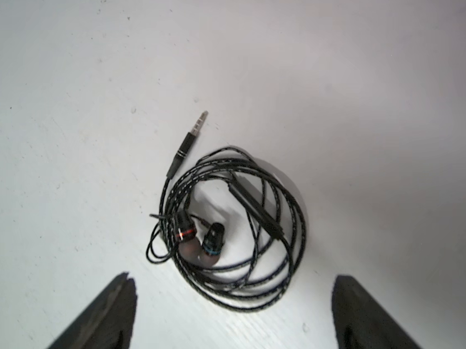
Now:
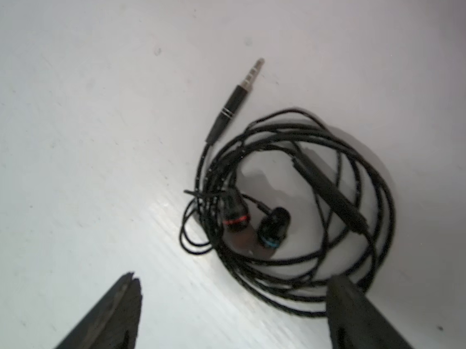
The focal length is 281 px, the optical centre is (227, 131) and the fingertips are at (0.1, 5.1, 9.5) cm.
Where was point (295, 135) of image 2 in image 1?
[231, 167]
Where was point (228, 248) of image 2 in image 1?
[183, 259]
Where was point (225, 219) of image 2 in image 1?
[178, 234]
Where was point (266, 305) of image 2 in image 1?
[215, 306]
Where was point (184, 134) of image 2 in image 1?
[152, 171]
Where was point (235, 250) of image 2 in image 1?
[188, 260]
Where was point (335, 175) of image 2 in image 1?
[261, 196]
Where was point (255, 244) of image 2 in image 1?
[202, 254]
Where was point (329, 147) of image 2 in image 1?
[256, 176]
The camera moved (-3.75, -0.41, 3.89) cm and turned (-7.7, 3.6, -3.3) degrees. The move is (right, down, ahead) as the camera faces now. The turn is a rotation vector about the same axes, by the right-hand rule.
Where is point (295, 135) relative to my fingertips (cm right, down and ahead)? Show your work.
In image 1: (231, 167)
Lens distortion: small
With the camera's turn undone = (231, 167) rotated by (7.7, -3.6, 3.3) degrees = (212, 129)
Parallax in x = 212 - 295 = -83 px
Pixels from centre = 212 - 227 = -15 px
Depth = (focal length · move right - pixels from centre · move ahead) / parallax = (281 · (-3.75) - (-15) · 3.89) / (-83) = (-1053.75 - (-58.35)) / (-83) = -995.4 / (-83) = 12.0 cm
Right of the camera = (x - centre x) · depth / focal length = (295 - 227) · 12.0 / 281 = 2.9 cm
Down from the camera = (y - centre y) · depth / focal length = (135 - 131) · 12.0 / 281 = 0.2 cm
From the fingertips = (right, down, depth) - fingertips = (2.9, 0.2, 12.0) - (0.1, 5.1, 9.5) = (2.8, -4.9, 2.5) cm
Between the fingers? no
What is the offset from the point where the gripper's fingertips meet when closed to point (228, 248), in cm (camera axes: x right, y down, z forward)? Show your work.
In image 1: (183, 259)
Lens distortion: small
With the camera's turn undone = (183, 259) rotated by (7.7, -3.6, 3.3) degrees = (161, 214)
Parallax in x = 161 - 228 = -67 px
Pixels from centre = 161 - 227 = -66 px
Depth = (focal length · move right - pixels from centre · move ahead) / parallax = (281 · (-3.75) - (-66) · 3.89) / (-67) = (-1053.75 - (-256.74)) / (-67) = -797.01 / (-67) = 11.9 cm
Right of the camera ≈ 0.0 cm
Down from the camera ≈ 4.6 cm
From the fingertips = (right, down, depth) - fingertips = (0.0, 4.6, 11.9) - (0.1, 5.1, 9.5) = (-0.1, -0.5, 2.4) cm
Between the fingers? no
